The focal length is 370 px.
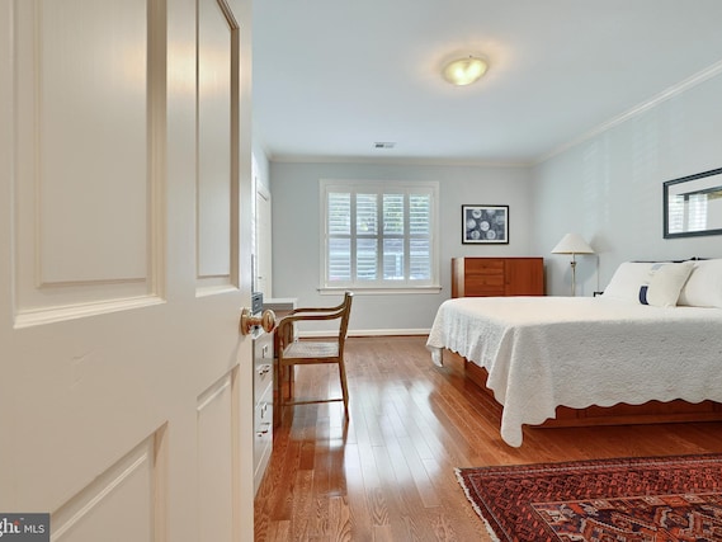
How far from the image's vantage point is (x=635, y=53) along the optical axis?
9.05ft

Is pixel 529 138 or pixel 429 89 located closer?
pixel 429 89

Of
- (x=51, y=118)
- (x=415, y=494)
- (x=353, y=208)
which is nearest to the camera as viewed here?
(x=51, y=118)

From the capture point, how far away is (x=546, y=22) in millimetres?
2405

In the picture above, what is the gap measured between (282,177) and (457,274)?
2858 millimetres

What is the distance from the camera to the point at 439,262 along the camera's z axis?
556 centimetres

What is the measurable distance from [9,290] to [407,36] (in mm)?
2870

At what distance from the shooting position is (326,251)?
214 inches

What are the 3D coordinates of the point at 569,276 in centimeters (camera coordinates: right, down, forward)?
(274, 7, 484)

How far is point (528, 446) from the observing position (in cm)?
212

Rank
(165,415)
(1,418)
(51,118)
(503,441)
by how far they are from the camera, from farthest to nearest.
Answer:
(503,441) → (165,415) → (51,118) → (1,418)

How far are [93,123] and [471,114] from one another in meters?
4.01

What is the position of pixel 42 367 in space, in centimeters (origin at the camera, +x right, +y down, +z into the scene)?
(-28, 9, 34)

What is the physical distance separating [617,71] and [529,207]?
2795 millimetres

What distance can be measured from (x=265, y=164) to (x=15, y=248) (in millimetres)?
4910

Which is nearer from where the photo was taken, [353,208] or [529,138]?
[529,138]

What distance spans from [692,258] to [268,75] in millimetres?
3882

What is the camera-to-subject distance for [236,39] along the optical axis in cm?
88

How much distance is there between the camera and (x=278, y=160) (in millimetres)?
5356

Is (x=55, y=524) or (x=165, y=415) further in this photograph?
(x=165, y=415)

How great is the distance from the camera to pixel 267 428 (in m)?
1.98

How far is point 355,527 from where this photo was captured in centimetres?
147

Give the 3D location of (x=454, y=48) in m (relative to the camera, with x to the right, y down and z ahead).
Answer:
(0.69, -1.62, 2.71)
